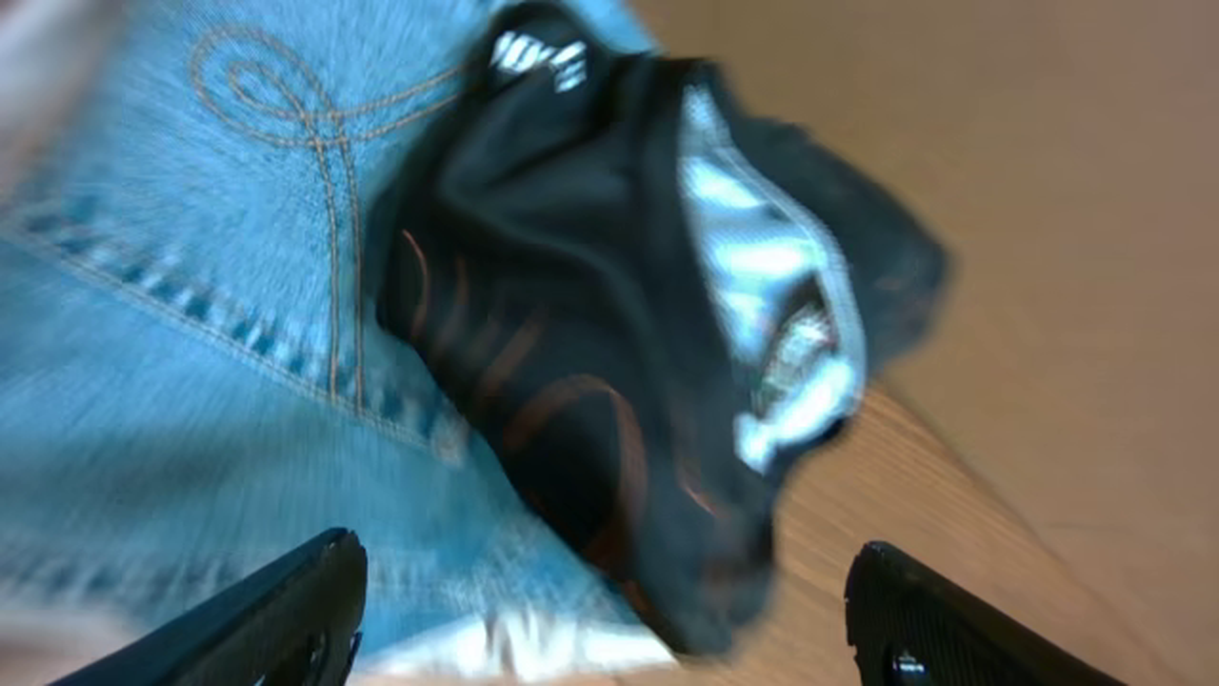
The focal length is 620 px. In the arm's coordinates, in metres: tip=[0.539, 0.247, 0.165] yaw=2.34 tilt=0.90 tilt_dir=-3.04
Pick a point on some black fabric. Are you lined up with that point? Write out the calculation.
Black fabric: at (547, 302)
Where the gripper would land, going straight down: (385, 520)
Offset right in the image ≈ 0.029 m
Offset up in the image ≈ 0.061 m
Image right, in the arm's axes = (cos(yaw), sin(yaw)) = (cos(2.34), sin(2.34)) = (-0.696, 0.718)
Image up, in the arm's axes = (-sin(yaw), cos(yaw)) = (-0.718, -0.696)
Move = offset right · image right + offset up · image up = 0.029 · (-0.696, 0.718) + 0.061 · (-0.718, -0.696) = (-0.064, -0.022) m
Target = tip + move = (0.539, 0.247) + (-0.064, -0.022) = (0.475, 0.225) m
Length of the move = √((-0.064)² + (-0.022)²) = 0.068 m
Lined up (within 0.02 m)? 0.068 ≥ 0.02, so no
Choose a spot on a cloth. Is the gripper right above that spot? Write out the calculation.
Cloth: at (654, 273)
Where the gripper would land, going straight down: (385, 520)
Offset right in the image ≈ 0.058 m
Offset up in the image ≈ 0.072 m
Image right, in the arm's axes = (cos(yaw), sin(yaw)) = (cos(2.34), sin(2.34)) = (-0.696, 0.718)
Image up, in the arm's axes = (-sin(yaw), cos(yaw)) = (-0.718, -0.696)
Move = offset right · image right + offset up · image up = 0.058 · (-0.696, 0.718) + 0.072 · (-0.718, -0.696) = (-0.092, -0.008) m
Target = tip + move = (0.539, 0.247) + (-0.092, -0.008) = (0.447, 0.239) m
Length of the move = √((-0.092)² + (-0.008)²) = 0.092 m
Lined up (within 0.02 m)? 0.092 ≥ 0.02, so no
